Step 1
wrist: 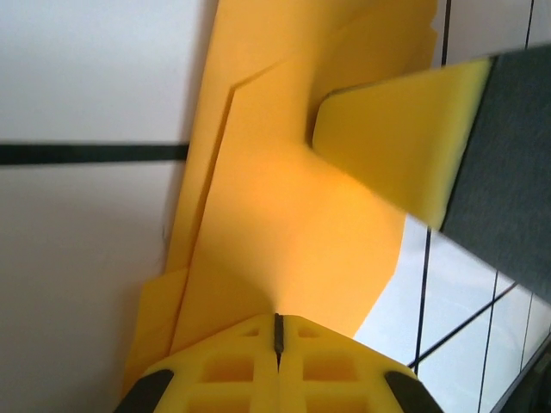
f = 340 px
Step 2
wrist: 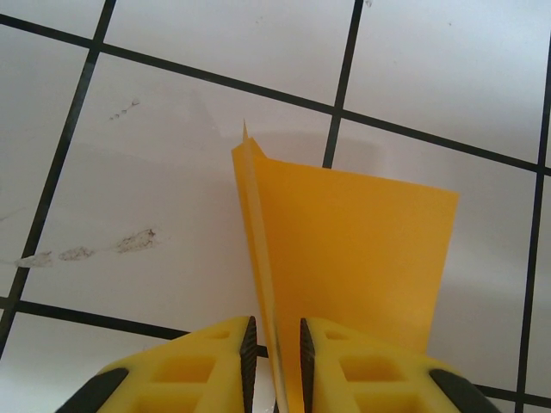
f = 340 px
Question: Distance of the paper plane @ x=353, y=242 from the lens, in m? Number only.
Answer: 0.134

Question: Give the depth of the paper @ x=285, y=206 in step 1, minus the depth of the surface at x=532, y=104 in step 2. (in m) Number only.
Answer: -0.067

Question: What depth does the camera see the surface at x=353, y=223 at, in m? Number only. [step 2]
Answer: 0.135

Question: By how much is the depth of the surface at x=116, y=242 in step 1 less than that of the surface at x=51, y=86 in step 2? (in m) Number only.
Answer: 0.060

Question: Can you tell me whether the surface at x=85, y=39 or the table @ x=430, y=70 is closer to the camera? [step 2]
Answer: surface at x=85, y=39

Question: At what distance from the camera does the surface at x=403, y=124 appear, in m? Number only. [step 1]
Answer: 0.072

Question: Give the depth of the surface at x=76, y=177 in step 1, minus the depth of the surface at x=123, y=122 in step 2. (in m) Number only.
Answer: -0.069

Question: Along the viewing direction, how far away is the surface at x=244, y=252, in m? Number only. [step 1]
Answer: 0.086

